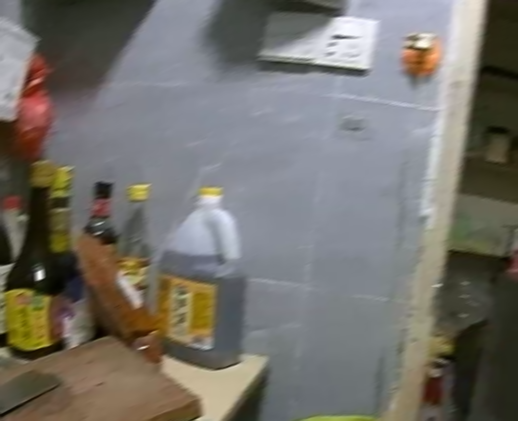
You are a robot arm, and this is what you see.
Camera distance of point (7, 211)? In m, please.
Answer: 0.744 m
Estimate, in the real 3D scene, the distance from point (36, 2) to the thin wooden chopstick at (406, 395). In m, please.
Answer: 0.975 m
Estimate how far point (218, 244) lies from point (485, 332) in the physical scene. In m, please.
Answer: 1.152 m
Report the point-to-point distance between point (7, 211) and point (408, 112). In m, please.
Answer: 0.652 m
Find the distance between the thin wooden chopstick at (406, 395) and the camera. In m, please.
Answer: 0.719 m
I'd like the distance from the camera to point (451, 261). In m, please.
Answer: 1.858 m
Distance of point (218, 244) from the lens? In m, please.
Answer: 0.713 m
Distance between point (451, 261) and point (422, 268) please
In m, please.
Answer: 1.257 m
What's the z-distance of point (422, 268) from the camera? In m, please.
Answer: 0.717 m
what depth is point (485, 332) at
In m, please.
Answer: 1.468 m
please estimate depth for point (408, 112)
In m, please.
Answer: 0.720 m
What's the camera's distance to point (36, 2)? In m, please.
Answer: 0.821 m
